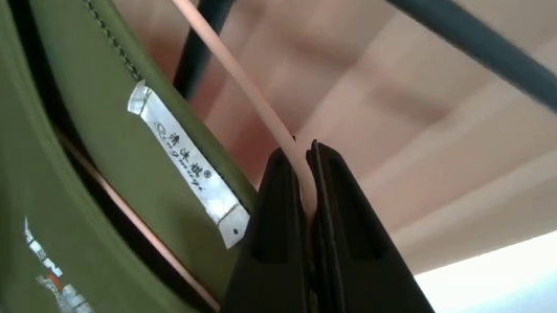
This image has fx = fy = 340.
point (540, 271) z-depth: 72.8 cm.
